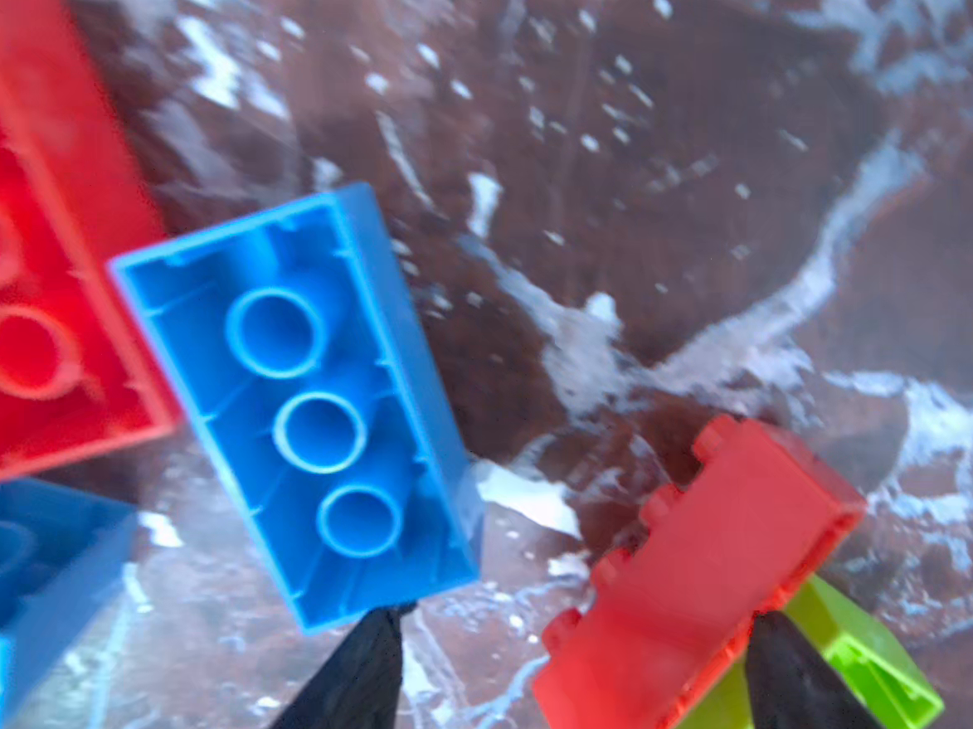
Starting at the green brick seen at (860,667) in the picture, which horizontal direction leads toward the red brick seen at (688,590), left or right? left
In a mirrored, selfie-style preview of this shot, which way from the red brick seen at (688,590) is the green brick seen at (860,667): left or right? left
